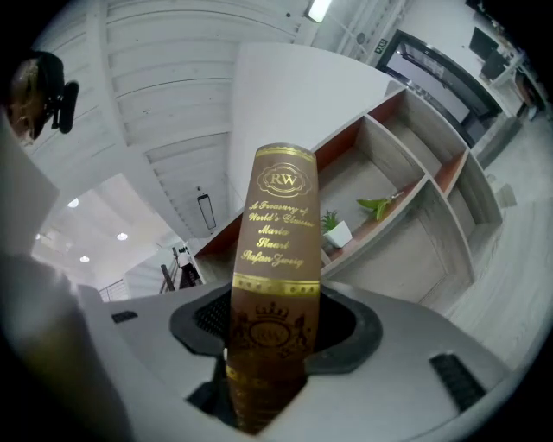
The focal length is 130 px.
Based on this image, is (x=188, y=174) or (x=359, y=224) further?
(x=188, y=174)

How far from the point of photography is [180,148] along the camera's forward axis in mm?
1347

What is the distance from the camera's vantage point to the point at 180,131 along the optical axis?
104.9cm

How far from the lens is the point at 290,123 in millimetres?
769

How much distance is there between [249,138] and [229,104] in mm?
614

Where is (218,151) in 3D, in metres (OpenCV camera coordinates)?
(-0.866, -0.970, 1.754)

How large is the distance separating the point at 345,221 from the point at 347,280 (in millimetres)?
173

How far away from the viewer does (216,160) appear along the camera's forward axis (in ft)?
6.10

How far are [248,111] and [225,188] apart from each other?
5.676ft

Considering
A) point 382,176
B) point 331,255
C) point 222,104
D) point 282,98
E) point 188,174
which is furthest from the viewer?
point 188,174

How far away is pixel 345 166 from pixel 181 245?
7.71 meters

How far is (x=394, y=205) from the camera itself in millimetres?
226

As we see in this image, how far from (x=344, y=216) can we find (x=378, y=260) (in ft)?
0.54

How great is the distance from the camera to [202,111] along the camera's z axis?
3.738 ft

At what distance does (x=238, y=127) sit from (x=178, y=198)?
1.59 metres

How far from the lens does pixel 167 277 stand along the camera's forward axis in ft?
10.35

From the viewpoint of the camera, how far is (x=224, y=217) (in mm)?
3402

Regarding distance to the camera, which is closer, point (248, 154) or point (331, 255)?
point (331, 255)

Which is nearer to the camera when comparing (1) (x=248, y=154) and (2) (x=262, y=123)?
(2) (x=262, y=123)

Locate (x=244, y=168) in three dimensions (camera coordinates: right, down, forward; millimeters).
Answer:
(-403, -601, 1585)

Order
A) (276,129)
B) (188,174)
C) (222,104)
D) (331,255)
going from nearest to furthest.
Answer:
(331,255), (276,129), (222,104), (188,174)

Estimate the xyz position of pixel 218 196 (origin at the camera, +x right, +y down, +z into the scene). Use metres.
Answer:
(-1.203, -0.405, 2.579)

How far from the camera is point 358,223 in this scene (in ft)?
1.11
